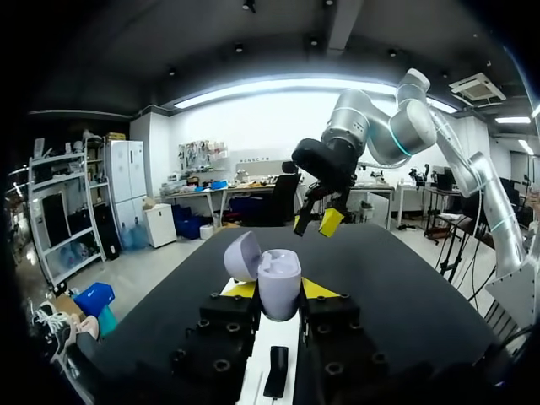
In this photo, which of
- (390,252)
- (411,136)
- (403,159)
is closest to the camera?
(411,136)

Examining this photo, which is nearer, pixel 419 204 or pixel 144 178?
pixel 144 178

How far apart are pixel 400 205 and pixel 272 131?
2.59 metres

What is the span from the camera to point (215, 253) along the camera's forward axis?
0.52 m

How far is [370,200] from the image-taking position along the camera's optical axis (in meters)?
2.93

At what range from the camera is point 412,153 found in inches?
11.94

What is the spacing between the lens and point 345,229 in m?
0.67

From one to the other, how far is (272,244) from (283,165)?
1.65m

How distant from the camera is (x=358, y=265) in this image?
0.41m

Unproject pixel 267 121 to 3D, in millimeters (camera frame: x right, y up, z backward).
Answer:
(-262, 1664, -2937)

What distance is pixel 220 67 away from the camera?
2.08 meters

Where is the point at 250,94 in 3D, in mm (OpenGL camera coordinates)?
(-617, 2260, -2847)

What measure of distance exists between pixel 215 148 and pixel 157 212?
162.6 cm

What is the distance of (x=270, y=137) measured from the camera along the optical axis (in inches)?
117.98

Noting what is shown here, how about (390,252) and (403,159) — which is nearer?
(403,159)

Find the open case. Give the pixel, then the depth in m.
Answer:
(278, 283), 0.082 m

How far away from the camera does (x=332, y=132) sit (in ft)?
1.04

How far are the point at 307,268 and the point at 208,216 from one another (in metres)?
3.11
